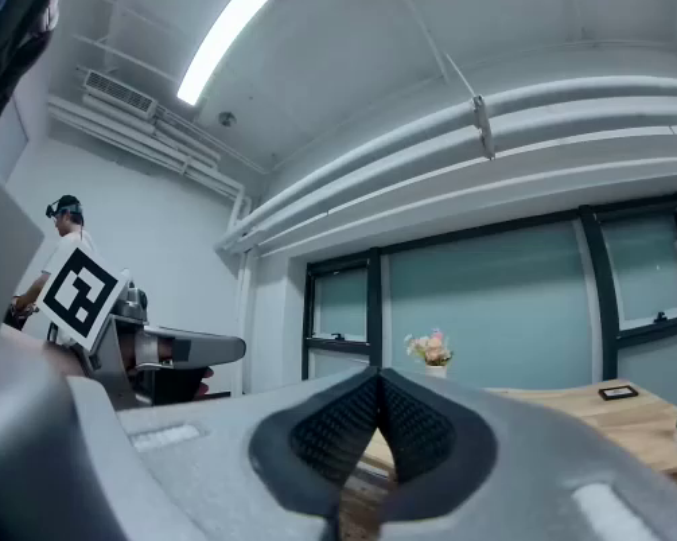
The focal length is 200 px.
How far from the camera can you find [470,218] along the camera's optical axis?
1168 mm

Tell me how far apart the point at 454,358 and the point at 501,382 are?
0.372m

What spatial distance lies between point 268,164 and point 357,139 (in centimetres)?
157.5

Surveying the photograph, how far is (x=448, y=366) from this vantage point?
1.263 meters

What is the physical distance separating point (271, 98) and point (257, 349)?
2.869m

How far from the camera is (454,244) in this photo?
1.430m

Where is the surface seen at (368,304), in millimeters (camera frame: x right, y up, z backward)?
(253, -299, -1741)

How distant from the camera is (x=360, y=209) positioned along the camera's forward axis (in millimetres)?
1627

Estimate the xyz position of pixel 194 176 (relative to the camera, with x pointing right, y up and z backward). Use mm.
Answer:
(-1873, 1165, -2281)

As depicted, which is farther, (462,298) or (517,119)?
(462,298)

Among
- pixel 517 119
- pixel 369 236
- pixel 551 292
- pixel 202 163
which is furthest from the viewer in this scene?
pixel 202 163

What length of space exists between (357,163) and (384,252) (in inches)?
35.40

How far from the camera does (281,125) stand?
7.151 ft

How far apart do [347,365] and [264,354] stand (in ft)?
3.379

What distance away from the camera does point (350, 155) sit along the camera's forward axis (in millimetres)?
1101

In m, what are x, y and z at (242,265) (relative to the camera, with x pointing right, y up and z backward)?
(-1.264, 0.060, -2.645)

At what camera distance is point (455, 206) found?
45.11 inches

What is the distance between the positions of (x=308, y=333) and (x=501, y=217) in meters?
2.113

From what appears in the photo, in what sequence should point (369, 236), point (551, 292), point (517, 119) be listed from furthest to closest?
point (369, 236) → point (551, 292) → point (517, 119)

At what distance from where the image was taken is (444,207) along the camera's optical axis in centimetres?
119.7

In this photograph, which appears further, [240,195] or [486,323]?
[240,195]

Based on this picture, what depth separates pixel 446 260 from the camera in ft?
4.767
